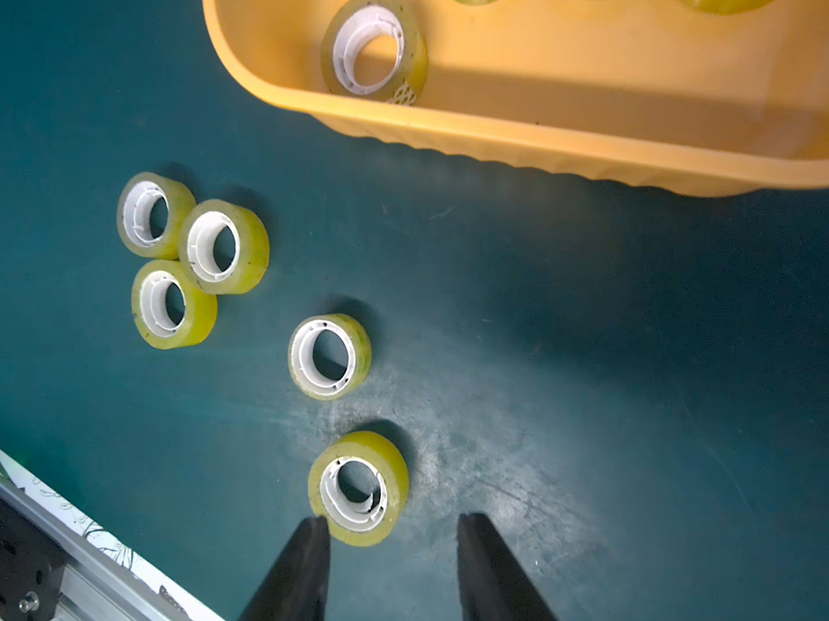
Query: Which way is the end tape roll at (166, 334) from the fingertips, left or right, and how far?
Result: Around 12.6 centimeters to the left.
Query: What's the camera depth reading for the end tape roll at (166, 334)?
Result: The depth is 22.4 centimeters.
